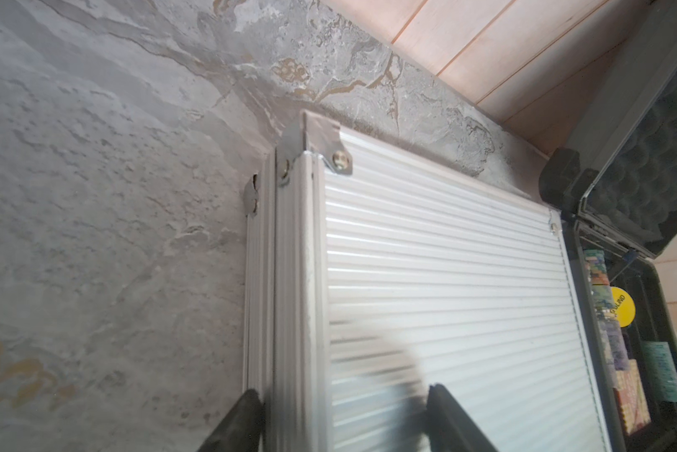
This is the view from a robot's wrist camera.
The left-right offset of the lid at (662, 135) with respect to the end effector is 32.2 centimeters to the right.
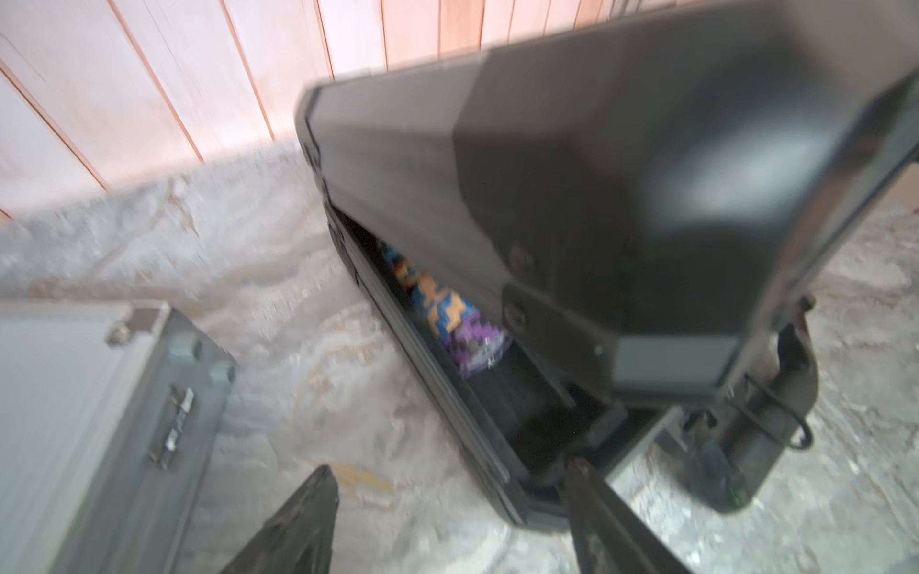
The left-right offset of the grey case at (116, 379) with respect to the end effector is 13.0 centimeters to the left.
